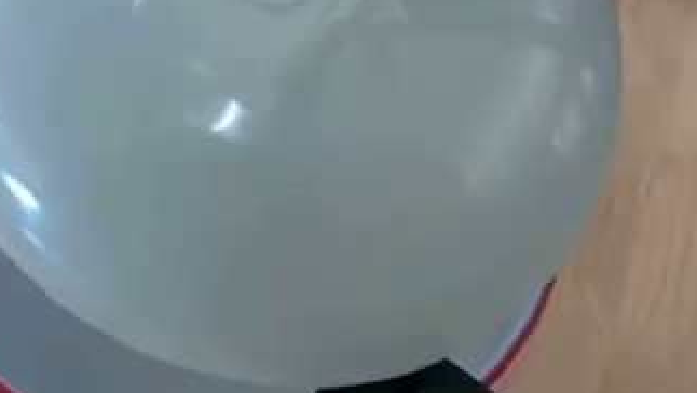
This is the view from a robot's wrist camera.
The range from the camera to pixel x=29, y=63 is 8.2 centimeters.
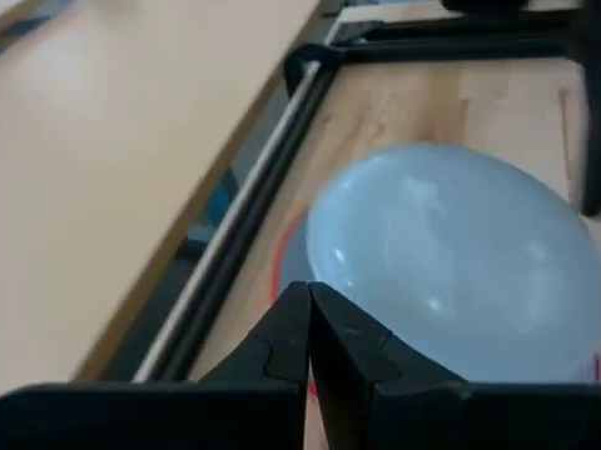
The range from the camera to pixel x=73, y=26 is 89.0 centimeters.
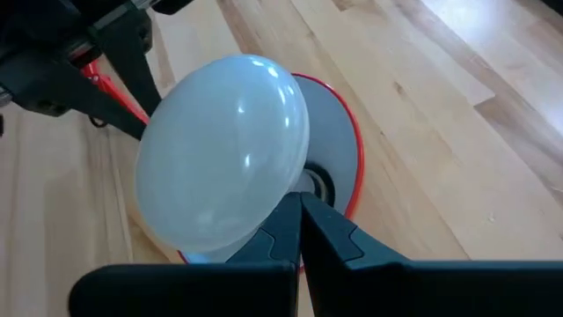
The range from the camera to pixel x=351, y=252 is 6.3 centimeters.
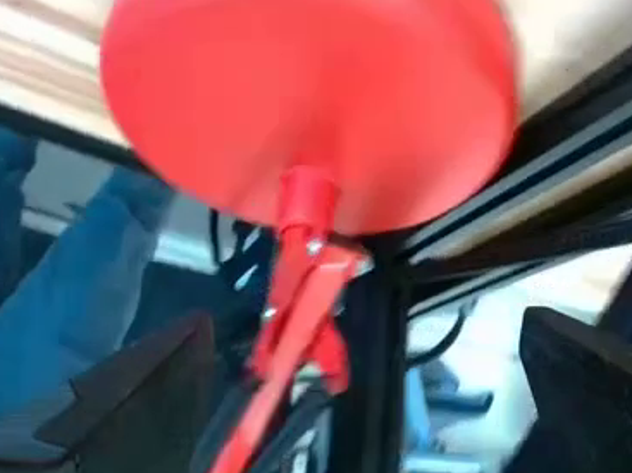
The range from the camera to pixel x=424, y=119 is 17.7 centimeters.
